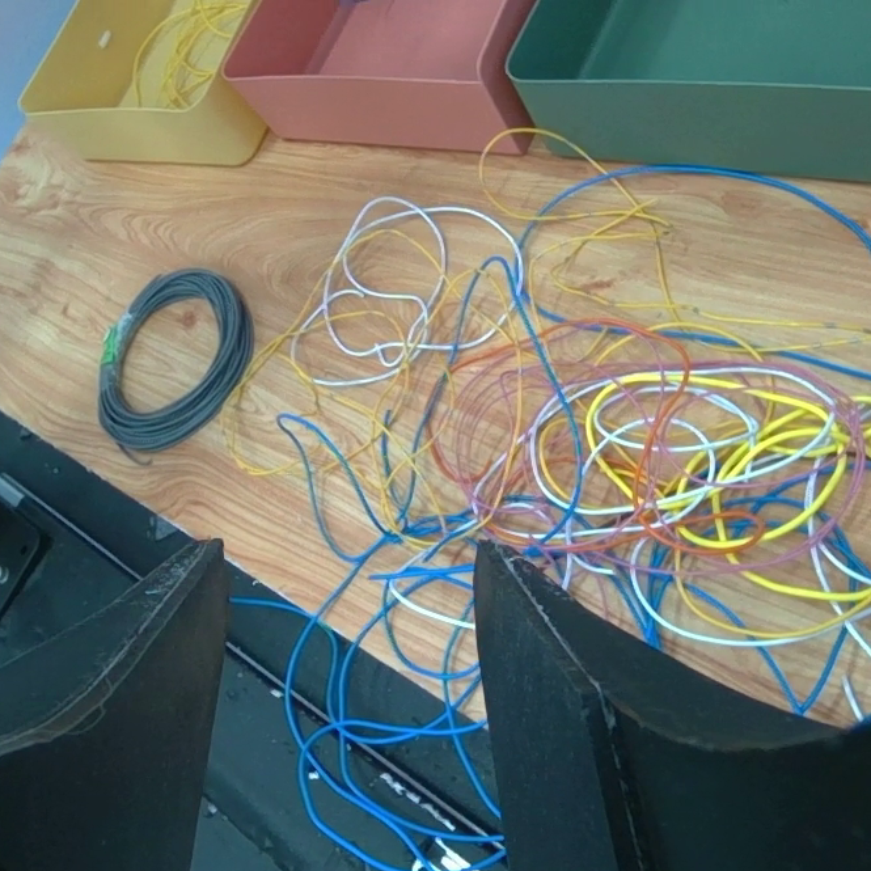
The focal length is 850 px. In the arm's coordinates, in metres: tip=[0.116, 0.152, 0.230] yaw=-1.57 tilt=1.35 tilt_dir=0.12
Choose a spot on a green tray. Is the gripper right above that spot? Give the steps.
Green tray: at (659, 56)
Going straight down, the gripper lands at: (627, 728)
Error right in the picture ~ 0.064 m
Error up in the picture ~ 0.326 m
Picture right, in the arm's axes = (cos(yaw), sin(yaw)) = (cos(-1.57), sin(-1.57)) = (0.001, -1.000)
Picture up, in the arm's axes = (-sin(yaw), cos(yaw)) = (1.000, 0.001)
Move = error right * picture right + error up * picture up = 0.064 * (0.001, -1.000) + 0.326 * (1.000, 0.001) = (0.326, -0.064) m
Goal = tip + move = (0.116, 0.152) + (0.326, -0.064) = (0.442, 0.088) m
Distance to move = sqrt(0.326**2 + (-0.064)**2) = 0.332 m
Lined up (within 0.02 m)? 0.332 >= 0.02, so no
